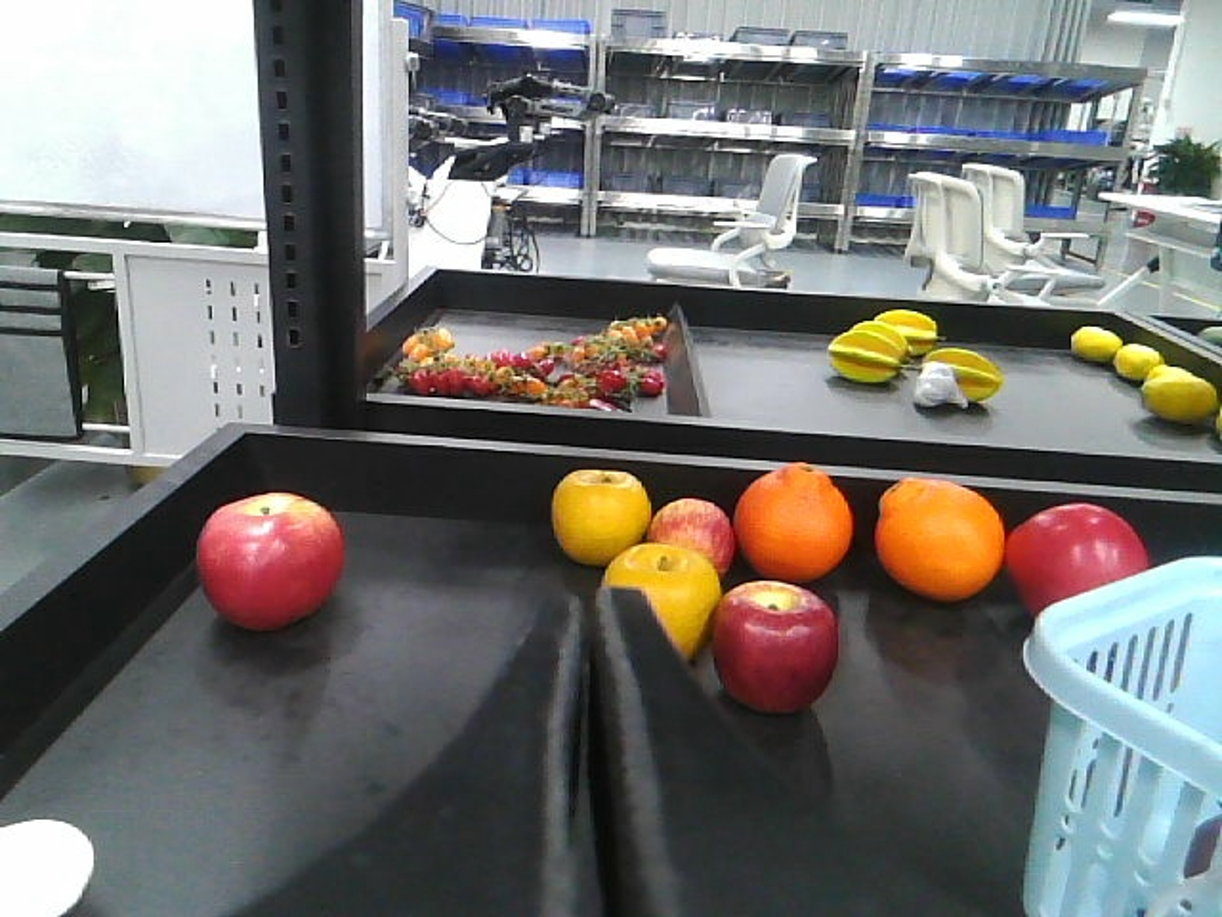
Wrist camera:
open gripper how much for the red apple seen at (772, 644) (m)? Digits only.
0.076
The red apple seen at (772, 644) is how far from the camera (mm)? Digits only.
572
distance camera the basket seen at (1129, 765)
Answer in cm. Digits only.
38.5
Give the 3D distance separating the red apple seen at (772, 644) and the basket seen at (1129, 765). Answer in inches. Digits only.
8.5
